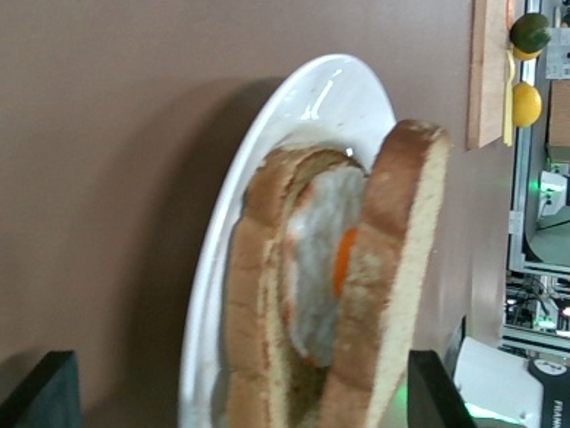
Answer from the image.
(1) Along the gripper's pointing direction, how far is the fingertip plane from the fried egg at [319, 260]? Give it in mm. A rough figure will do.
Solution: The remaining forward travel before the fingers are even with the fried egg at [319, 260] is 75 mm.
(2) aligned with the fried egg at [319, 260] within 40 mm?
Solution: Yes.
